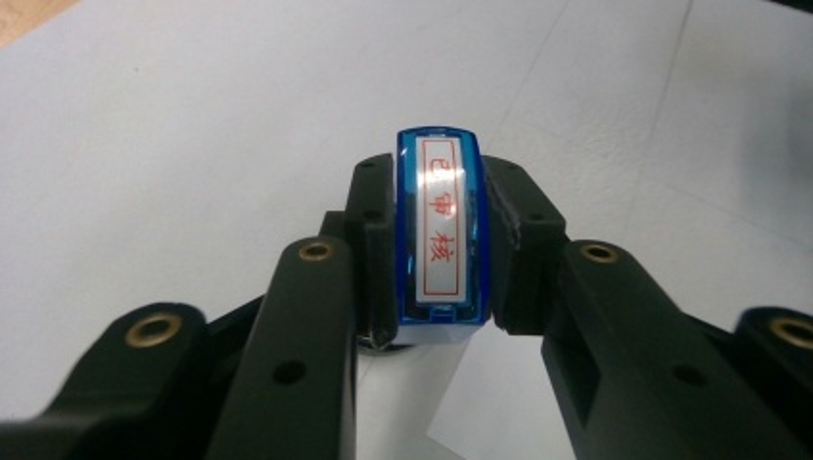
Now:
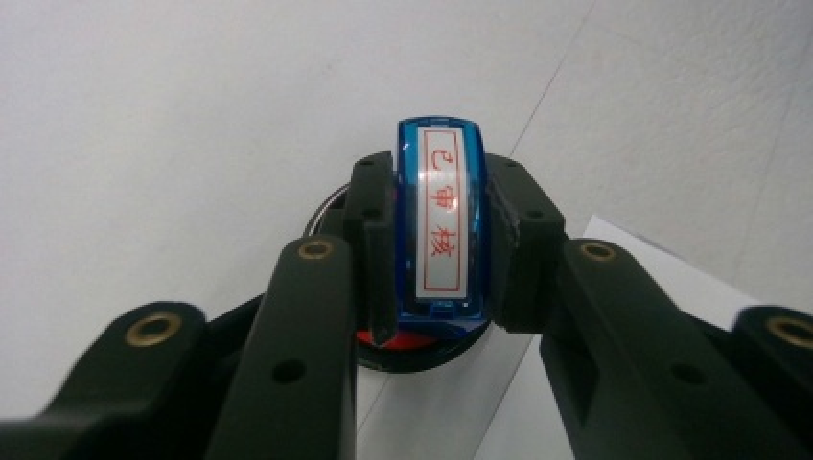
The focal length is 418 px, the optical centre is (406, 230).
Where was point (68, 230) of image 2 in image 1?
[125, 256]
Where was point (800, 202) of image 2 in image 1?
[650, 238]
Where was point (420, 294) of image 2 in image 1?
moved
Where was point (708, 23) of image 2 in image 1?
[589, 119]
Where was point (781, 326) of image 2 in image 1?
on the gripper
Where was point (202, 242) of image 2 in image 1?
[231, 265]
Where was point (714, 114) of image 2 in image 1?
[594, 179]
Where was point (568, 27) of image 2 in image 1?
[495, 119]
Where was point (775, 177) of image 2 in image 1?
[634, 221]
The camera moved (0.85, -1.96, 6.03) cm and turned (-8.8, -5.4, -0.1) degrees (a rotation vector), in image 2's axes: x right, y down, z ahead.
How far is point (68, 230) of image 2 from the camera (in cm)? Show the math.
In image 1: (125, 256)
Lens distortion: small
With the camera's turn undone = (125, 256) rotated by (8.8, 5.4, 0.1) degrees = (178, 192)
Parallax in x = 178 - 68 = 110 px
Pixels from centre = 178 - 406 = -228 px
Depth = (focal length * move right - pixels from centre * move ahead) / parallax = (418 * 0.85 - (-228) * 6.03) / 110 = (355.3 - (-1374.84)) / 110 = 1730.14 / 110 = 15.7 cm
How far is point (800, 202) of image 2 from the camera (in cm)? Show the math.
In image 1: (650, 238)
Lens distortion: small
With the camera's turn undone = (650, 238) rotated by (8.8, 5.4, 0.1) degrees = (709, 172)
Parallax in x = 709 - 800 = -91 px
Pixels from centre = 709 - 406 = 303 px
Depth = (focal length * move right - pixels from centre * move ahead) / parallax = (418 * 0.85 - 303 * 6.03) / (-91) = (355.3 - 1827.09) / (-91) = -1471.79 / (-91) = 16.2 cm
